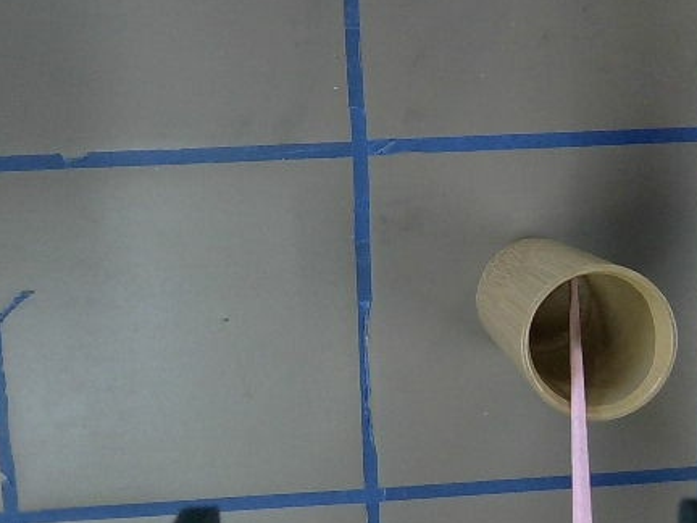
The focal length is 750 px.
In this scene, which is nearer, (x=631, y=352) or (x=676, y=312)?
(x=631, y=352)

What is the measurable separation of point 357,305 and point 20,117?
0.813 feet

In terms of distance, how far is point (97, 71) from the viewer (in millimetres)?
482

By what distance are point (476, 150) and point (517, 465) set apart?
0.731 feet

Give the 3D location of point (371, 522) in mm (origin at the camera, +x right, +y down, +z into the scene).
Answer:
(17, 183, 529)

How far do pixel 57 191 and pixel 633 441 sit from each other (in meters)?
0.428

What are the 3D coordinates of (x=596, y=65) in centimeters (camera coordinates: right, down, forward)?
(16.4, -13.0, 48.2)

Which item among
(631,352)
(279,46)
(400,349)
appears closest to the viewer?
(631,352)

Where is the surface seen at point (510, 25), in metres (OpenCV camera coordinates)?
(0.106, -0.154, 0.478)

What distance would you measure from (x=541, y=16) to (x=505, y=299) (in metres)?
0.192

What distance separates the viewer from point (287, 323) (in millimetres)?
507

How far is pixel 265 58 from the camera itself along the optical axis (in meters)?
0.481

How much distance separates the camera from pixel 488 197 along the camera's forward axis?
1.625ft

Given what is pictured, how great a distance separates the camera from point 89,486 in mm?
523

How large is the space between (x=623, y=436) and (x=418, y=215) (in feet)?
0.709

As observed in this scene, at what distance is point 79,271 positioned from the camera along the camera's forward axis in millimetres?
501

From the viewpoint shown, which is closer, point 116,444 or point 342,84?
point 342,84

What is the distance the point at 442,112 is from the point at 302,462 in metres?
0.257

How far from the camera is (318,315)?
1.663 ft

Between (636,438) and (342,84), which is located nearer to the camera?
(342,84)

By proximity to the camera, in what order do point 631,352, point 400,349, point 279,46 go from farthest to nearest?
1. point 400,349
2. point 279,46
3. point 631,352

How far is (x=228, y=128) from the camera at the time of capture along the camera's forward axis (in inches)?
19.19

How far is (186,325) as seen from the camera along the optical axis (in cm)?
50.7
